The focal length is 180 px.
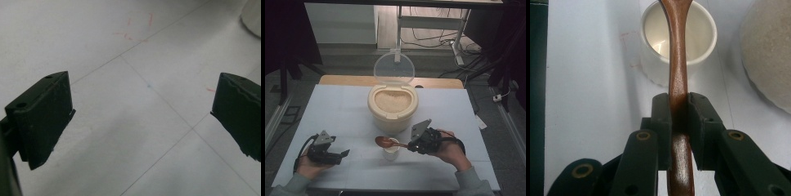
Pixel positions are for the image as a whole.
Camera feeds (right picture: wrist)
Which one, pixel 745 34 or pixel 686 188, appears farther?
pixel 745 34

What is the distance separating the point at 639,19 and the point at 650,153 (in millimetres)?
198

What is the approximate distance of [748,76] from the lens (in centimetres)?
21.6

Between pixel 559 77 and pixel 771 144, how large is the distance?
0.819 ft

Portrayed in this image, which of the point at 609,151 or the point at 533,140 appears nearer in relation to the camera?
the point at 609,151

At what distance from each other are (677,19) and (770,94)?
0.141 m

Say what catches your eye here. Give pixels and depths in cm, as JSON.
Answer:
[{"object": "empty cup", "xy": [699, 41], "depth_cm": 16.2}]

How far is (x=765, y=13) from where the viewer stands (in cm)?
15.4

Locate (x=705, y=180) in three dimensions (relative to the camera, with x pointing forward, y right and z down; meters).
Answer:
(0.184, 0.047, 0.087)

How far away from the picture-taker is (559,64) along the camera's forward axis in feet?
0.647

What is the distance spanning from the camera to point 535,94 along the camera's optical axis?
11.20 inches

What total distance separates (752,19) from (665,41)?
0.091 metres

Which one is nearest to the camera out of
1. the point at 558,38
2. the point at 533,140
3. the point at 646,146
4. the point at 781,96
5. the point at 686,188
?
the point at 646,146

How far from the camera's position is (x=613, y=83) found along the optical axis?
198 mm

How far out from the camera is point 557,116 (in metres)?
0.185

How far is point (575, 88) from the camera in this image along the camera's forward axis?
0.634 ft

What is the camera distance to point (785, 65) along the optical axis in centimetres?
14.4

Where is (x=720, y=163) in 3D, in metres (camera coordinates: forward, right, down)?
(0.070, 0.024, 0.026)
